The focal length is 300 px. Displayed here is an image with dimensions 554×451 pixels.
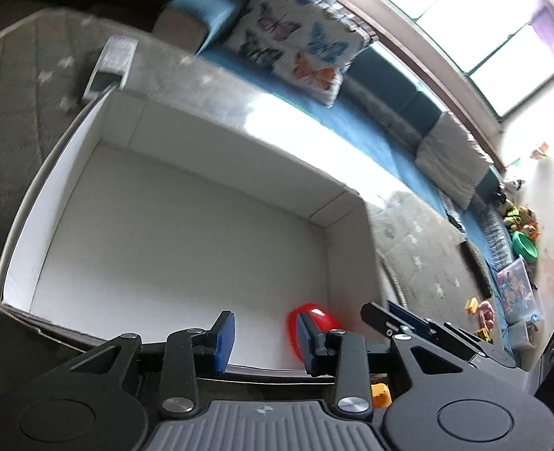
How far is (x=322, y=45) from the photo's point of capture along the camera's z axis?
1.291m

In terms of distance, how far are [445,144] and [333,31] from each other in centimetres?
107.5

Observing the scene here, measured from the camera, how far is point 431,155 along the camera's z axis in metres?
1.801

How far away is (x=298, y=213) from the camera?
340 mm

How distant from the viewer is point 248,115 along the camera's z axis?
1.361 feet

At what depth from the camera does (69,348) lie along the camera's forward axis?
0.519ft

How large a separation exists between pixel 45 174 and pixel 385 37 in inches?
88.30

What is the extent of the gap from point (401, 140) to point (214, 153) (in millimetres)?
1877

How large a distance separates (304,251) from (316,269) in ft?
0.077

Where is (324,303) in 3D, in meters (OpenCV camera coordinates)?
(0.051, 0.082, 0.306)

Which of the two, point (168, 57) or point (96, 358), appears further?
point (168, 57)

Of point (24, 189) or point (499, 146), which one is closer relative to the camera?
point (24, 189)

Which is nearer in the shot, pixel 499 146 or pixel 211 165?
pixel 211 165

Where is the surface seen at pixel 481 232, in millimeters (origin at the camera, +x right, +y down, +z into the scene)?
(1589, 27, 1942)

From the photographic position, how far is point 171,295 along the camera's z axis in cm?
22.0

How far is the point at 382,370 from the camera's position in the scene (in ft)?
0.293

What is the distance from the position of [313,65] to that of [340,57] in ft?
0.521

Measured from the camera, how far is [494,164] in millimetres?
2191

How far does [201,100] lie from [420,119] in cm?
181.0

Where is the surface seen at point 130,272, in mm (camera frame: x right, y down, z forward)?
(-112, 35, 209)

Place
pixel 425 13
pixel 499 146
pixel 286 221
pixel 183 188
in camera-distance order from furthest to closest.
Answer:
pixel 499 146, pixel 425 13, pixel 286 221, pixel 183 188

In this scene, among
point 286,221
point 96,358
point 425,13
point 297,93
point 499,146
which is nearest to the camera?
point 96,358

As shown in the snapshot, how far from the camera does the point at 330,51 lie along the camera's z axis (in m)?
1.311
